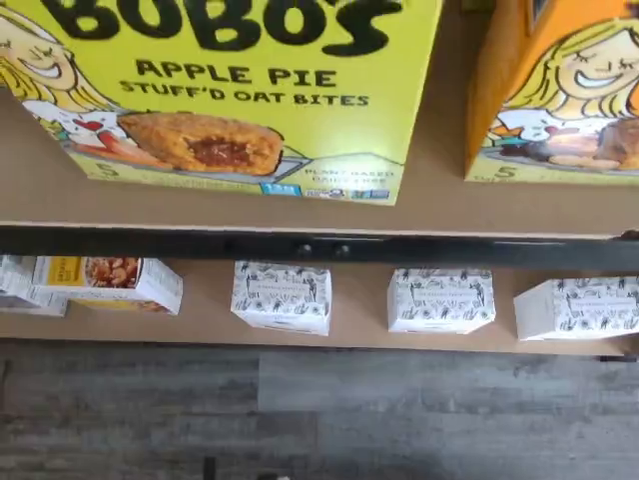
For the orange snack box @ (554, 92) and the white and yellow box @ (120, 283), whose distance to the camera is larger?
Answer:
the white and yellow box
